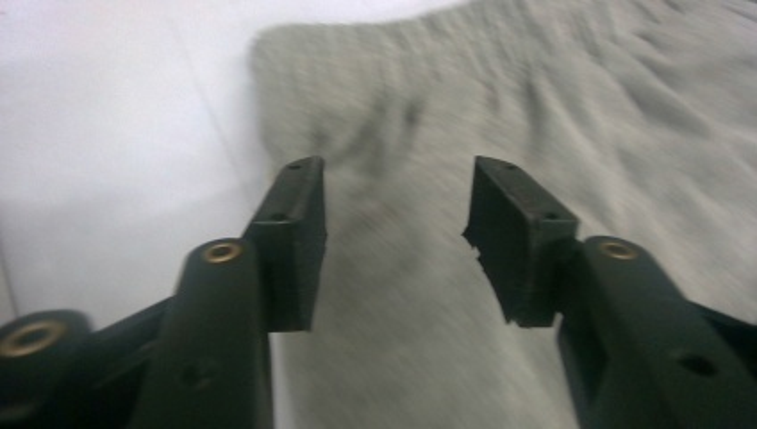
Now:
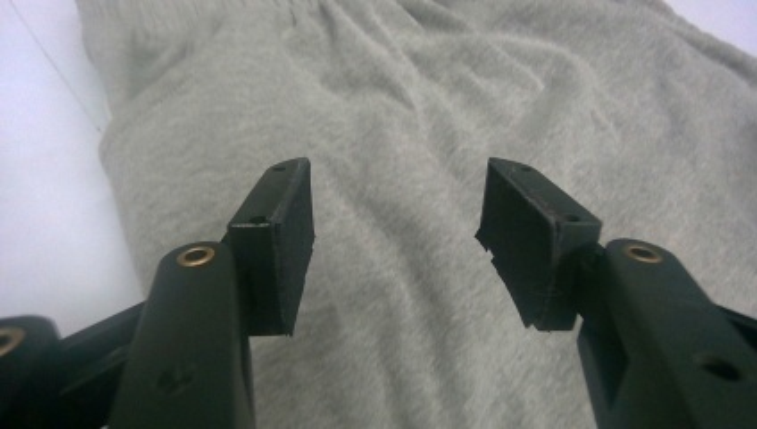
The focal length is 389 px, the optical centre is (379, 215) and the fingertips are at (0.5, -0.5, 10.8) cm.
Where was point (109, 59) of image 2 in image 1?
[284, 138]
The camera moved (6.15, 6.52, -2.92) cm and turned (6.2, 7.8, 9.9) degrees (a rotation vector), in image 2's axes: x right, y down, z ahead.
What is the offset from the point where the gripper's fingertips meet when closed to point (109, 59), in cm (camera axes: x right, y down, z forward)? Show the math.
Match in image 1: (284, 138)
Lens distortion: small
With the camera's turn undone = (284, 138) rotated by (-6.2, -7.8, -9.9) degrees = (219, 201)
Parallax in y = 201 - 59 = 142 px
Pixels from centre = 201 - 215 = -14 px
Depth = (focal length · move down - pixels from centre · move ahead) / parallax = (389 · 6.52 - (-14) · (-2.92)) / 142 = (2536.28 - 40.88) / 142 = 2495.4 / 142 = 17.6 cm
Right of the camera = (x - centre x) · depth / focal length = (109 - 379) · 17.6 / 389 = -12.2 cm
Down from the camera = (y - centre y) · depth / focal length = (59 - 215) · 17.6 / 389 = -7.1 cm
Offset = (right, down, depth) - fingertips = (-12.2, -7.1, 17.6) - (0.5, -0.5, 10.8) = (-12.7, -6.6, 6.8) cm
Is that point where the fingertips would close? no
